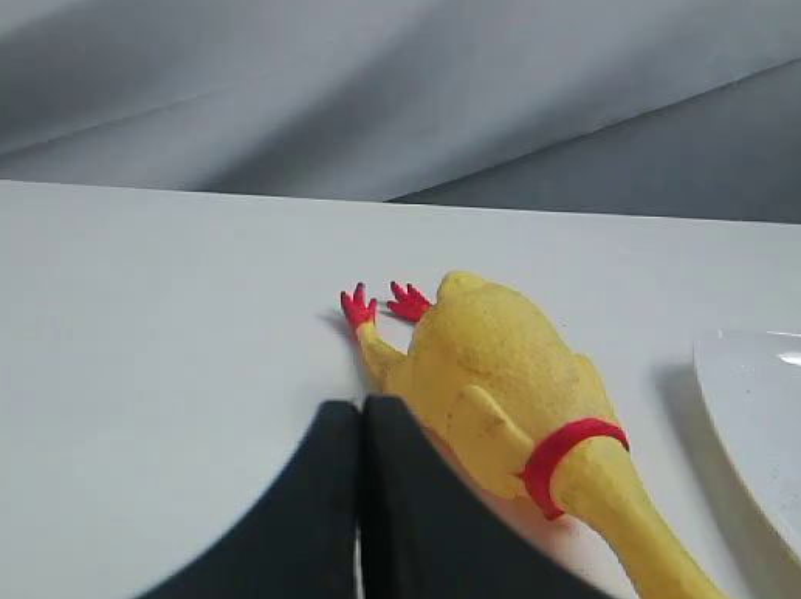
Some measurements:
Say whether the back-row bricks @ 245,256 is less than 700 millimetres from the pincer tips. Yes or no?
I don't see any back-row bricks in this image.
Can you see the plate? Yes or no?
Yes
